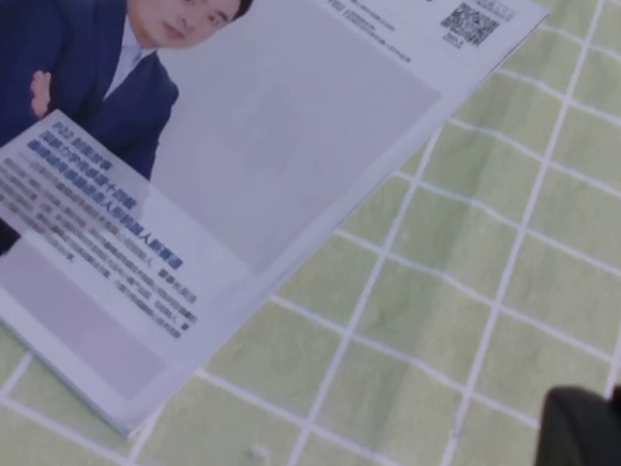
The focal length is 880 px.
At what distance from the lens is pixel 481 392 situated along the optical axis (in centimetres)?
33.5

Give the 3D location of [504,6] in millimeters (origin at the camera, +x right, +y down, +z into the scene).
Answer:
(95, -111, 442)

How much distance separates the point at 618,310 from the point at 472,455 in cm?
9.2

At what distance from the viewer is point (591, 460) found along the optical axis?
0.10 meters

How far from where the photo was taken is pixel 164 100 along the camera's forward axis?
371 millimetres

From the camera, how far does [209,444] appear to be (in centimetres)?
30.3

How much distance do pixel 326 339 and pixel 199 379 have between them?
50 mm

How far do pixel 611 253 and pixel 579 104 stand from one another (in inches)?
3.09

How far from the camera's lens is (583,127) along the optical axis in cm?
41.1

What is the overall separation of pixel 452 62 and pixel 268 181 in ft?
0.38

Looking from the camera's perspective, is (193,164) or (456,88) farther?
(456,88)

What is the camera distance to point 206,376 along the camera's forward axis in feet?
1.03

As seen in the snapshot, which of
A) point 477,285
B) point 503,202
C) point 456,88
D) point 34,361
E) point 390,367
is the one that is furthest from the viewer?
point 456,88

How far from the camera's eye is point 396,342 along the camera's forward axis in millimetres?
338

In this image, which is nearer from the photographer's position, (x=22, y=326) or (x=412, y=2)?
(x=22, y=326)

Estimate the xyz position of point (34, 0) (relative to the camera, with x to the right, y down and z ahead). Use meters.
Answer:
(-0.121, -0.102, 0.383)

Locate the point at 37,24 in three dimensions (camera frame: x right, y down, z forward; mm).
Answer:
(-118, -91, 377)

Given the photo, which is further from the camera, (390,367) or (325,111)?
(325,111)

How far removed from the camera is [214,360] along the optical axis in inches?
12.55

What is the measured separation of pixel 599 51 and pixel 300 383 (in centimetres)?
23.3

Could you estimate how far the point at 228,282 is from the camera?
0.34 meters

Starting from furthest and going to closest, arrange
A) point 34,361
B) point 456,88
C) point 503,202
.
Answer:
point 456,88, point 503,202, point 34,361

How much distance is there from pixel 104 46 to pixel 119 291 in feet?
0.39
